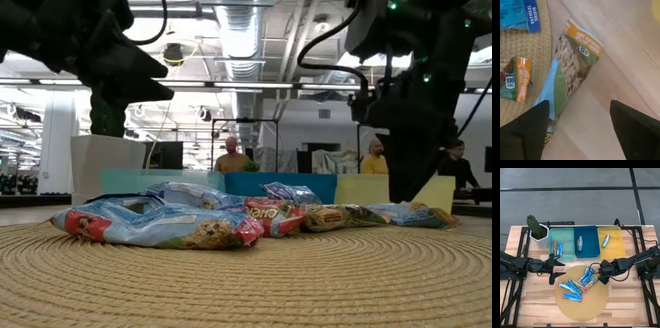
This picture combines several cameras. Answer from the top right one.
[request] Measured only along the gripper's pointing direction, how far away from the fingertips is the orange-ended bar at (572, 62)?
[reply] 1.1 centimetres
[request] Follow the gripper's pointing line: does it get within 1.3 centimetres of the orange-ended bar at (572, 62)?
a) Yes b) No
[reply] b) No
